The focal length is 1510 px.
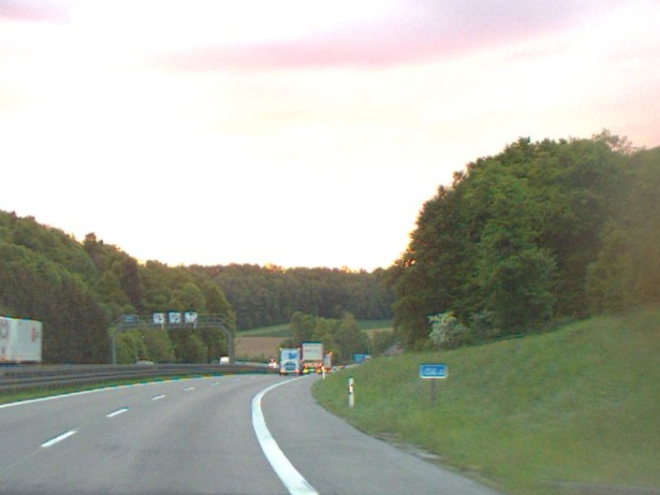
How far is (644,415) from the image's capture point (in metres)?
23.3

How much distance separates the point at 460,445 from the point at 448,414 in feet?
14.3

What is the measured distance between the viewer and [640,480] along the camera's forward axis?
48.7 ft

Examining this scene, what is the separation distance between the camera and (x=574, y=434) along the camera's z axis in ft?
68.9

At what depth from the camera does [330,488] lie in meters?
18.5

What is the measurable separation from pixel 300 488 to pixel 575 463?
3469 millimetres

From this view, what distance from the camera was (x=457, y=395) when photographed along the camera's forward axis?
3679 cm

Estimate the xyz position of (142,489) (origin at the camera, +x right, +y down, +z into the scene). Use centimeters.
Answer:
(-226, 278, 1801)

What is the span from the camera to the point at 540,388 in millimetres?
30186

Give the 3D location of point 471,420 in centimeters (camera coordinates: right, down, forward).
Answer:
(260, 305, 2806)

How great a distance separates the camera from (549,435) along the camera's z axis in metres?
22.2

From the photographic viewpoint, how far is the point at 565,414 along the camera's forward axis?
26.0m

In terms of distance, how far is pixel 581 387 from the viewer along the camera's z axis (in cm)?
2578

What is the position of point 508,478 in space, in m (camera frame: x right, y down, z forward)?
(2.28, 2.82, 19.45)

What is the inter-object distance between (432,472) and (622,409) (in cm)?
378
